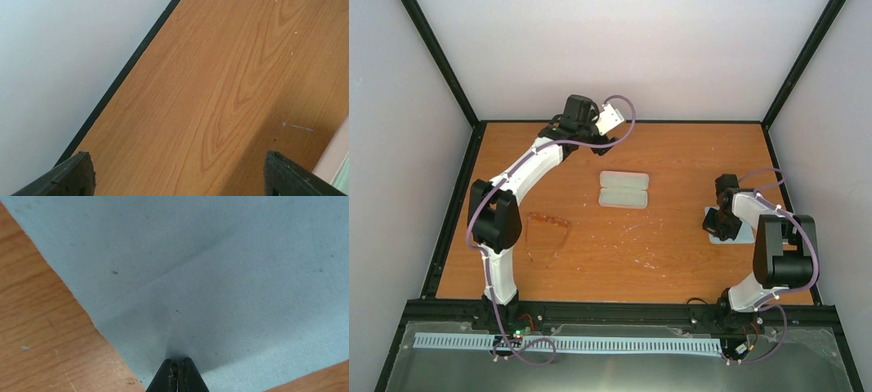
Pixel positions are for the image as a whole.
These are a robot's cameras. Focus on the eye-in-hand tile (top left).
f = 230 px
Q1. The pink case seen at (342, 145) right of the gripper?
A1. Yes.

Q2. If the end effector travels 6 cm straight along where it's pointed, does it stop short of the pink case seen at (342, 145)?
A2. Yes.

